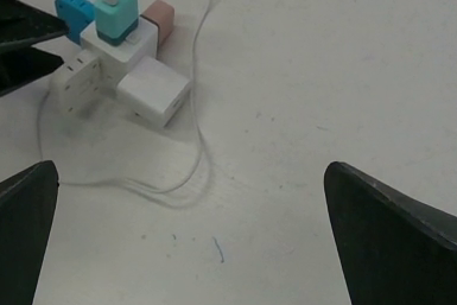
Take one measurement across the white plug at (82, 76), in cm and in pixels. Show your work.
Real size ≈ 5.9 cm
Edge pixels: (55, 104), (99, 60)
Size in the image = √((99 - 55)² + (104 - 60)²) = 62 px
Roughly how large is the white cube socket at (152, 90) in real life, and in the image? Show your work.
Real size ≈ 6.0 cm
Edge pixels: (127, 75), (179, 106)
Size in the image = √((179 - 127)² + (106 - 75)²) = 61 px
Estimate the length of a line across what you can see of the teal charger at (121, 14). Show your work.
Real size ≈ 4.2 cm
Edge pixels: (95, 16), (138, 13)
Size in the image = √((138 - 95)² + (16 - 13)²) = 43 px
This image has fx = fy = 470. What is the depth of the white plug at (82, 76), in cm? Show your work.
Depth = focal length × real size / size in the image = 470 × 5.9 / 62 = 44.7 cm
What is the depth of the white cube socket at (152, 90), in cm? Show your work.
Depth = focal length × real size / size in the image = 470 × 6.0 / 61 = 46.2 cm
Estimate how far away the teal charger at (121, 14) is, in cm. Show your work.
Depth = focal length × real size / size in the image = 470 × 4.2 / 43 = 45.9 cm
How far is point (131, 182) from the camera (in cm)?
47.0
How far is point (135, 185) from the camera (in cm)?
46.6
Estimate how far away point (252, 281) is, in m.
0.39
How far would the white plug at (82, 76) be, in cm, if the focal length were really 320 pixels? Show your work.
Depth = focal length × real size / size in the image = 320 × 5.9 / 62 = 30.5 cm
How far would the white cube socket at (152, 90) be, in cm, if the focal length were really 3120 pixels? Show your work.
Depth = focal length × real size / size in the image = 3120 × 6.0 / 61 = 306.9 cm
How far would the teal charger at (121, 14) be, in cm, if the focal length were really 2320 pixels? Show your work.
Depth = focal length × real size / size in the image = 2320 × 4.2 / 43 = 226.6 cm
